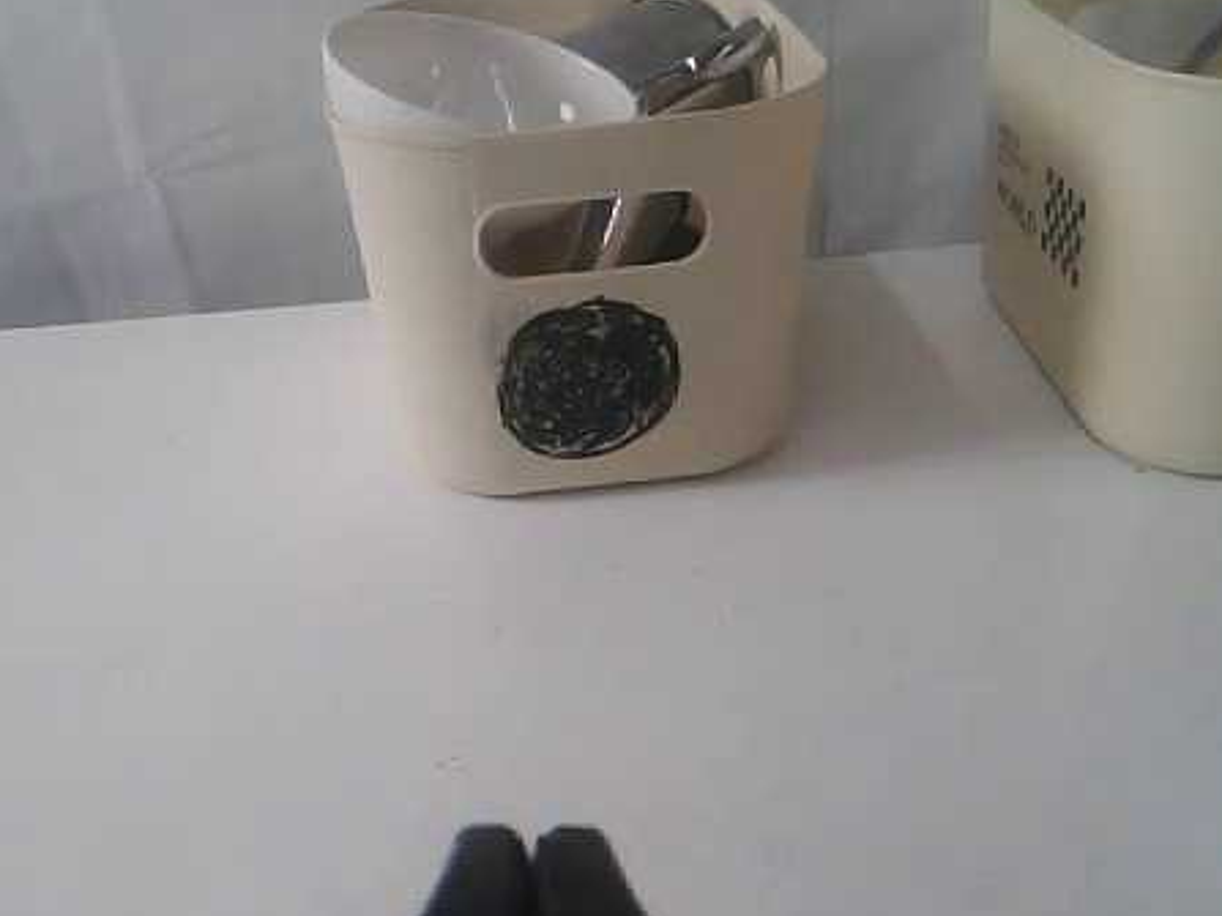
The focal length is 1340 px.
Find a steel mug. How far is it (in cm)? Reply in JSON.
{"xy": [654, 36], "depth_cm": 58.5}
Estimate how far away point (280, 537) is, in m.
0.563
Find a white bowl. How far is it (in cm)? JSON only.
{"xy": [466, 64], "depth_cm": 59.9}
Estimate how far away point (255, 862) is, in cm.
39.8
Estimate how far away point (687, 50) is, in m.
0.571
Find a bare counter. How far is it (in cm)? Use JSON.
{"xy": [56, 657], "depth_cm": 50.2}
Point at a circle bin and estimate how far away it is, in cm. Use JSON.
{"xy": [736, 329], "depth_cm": 53.8}
